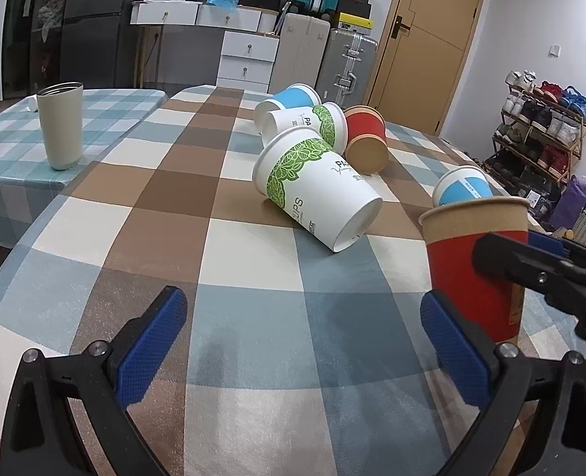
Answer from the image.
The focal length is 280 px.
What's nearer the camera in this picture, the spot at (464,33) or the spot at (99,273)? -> The spot at (99,273).
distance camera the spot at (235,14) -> Approximately 50.1 inches.
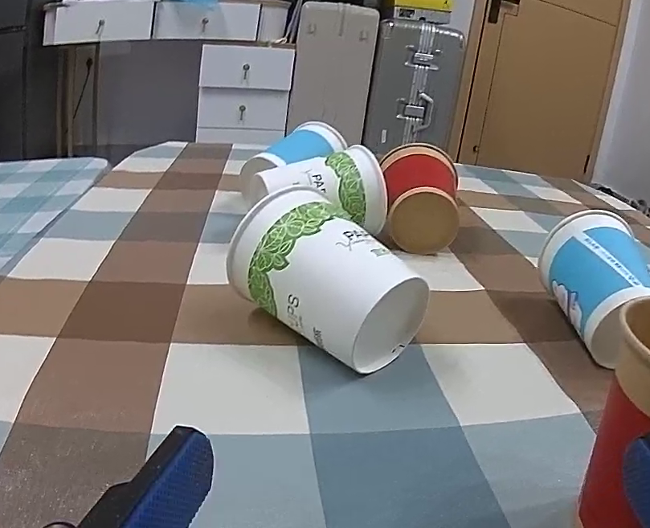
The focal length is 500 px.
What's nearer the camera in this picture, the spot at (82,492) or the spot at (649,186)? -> The spot at (82,492).
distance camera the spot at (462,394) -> Approximately 8.7 inches.
